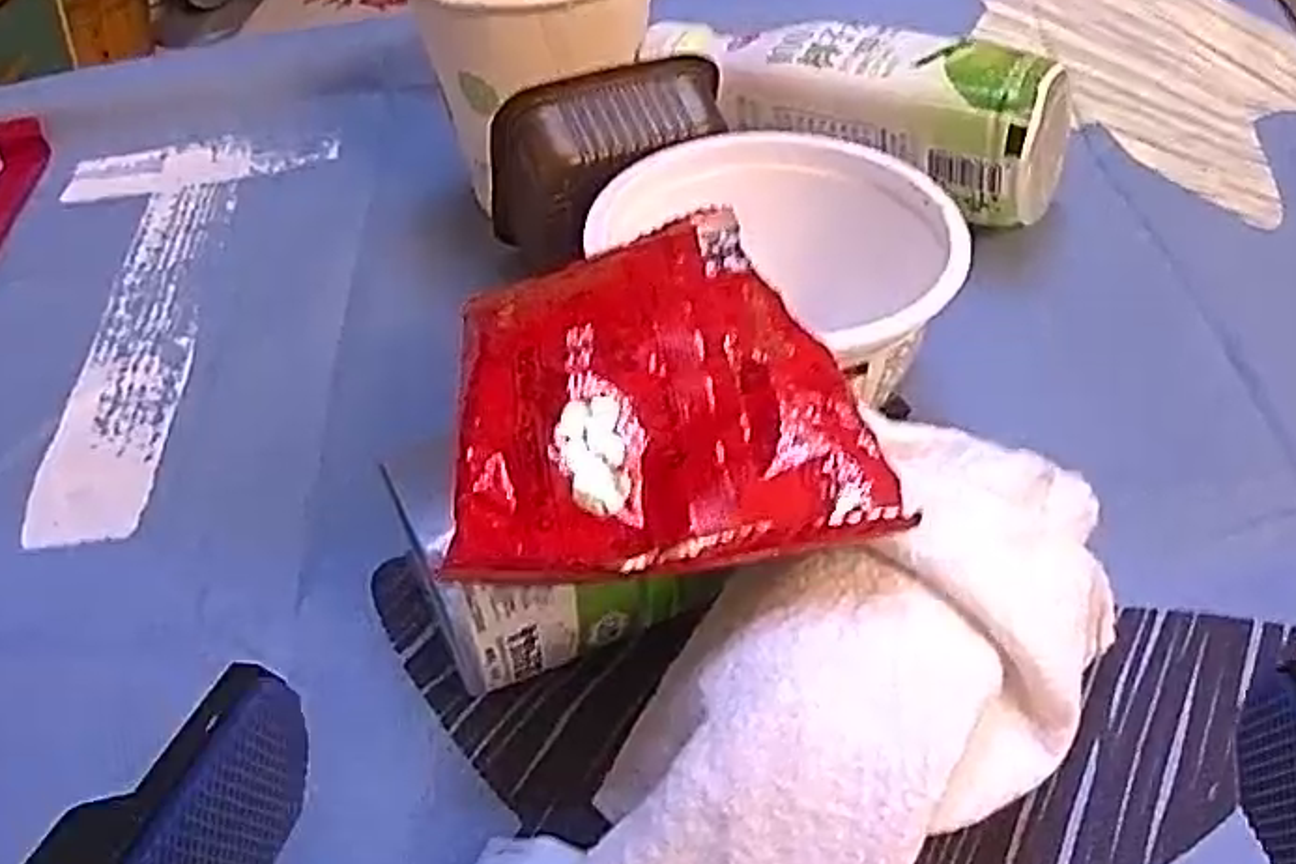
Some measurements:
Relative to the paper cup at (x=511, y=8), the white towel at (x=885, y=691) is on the right in the image.
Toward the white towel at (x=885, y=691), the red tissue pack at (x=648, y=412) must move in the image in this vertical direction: down.
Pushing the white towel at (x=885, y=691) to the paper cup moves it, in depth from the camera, farther
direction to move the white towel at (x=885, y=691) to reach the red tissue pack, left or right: left
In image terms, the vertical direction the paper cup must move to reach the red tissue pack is down.
